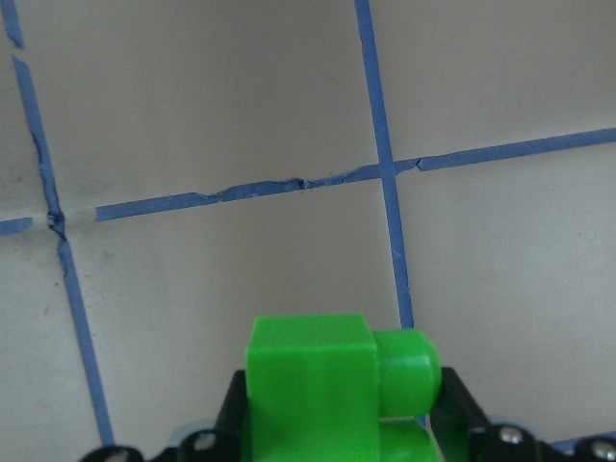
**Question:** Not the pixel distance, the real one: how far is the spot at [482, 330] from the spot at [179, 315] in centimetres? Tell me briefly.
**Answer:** About 22.9 cm.

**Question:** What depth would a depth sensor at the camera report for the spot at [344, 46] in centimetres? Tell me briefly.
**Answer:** 31.2 cm, roughly.

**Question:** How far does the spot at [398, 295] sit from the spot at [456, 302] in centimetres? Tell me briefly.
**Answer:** About 4.5 cm.

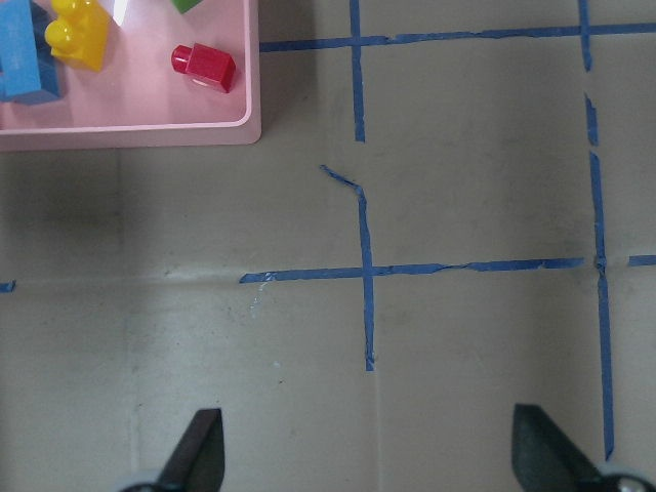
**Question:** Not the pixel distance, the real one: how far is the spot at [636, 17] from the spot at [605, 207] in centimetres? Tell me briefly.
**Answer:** About 20.0 cm.

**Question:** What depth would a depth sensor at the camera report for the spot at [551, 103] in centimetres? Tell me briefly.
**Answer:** 48.9 cm, roughly.

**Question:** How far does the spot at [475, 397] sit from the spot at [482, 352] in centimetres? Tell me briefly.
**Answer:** About 4.6 cm.

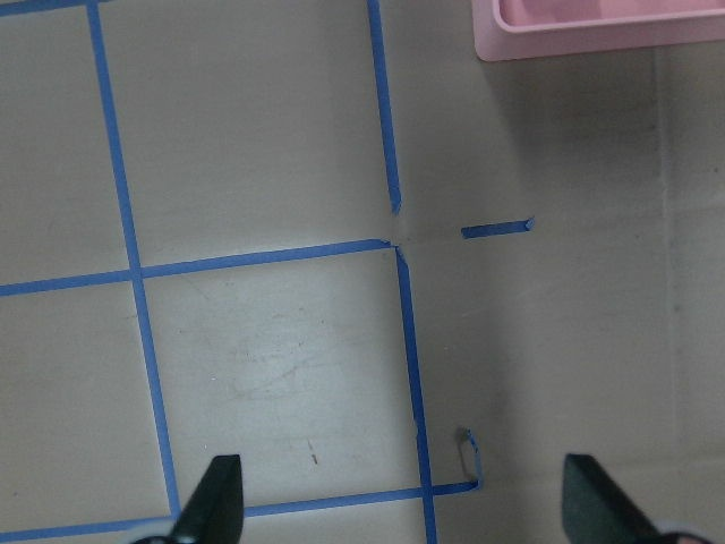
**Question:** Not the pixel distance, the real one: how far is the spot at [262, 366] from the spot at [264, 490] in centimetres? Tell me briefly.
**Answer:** About 12.0 cm.

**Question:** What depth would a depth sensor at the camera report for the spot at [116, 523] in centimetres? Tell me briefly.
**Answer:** 50.2 cm, roughly.

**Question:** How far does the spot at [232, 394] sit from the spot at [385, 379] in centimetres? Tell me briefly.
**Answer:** About 14.3 cm.

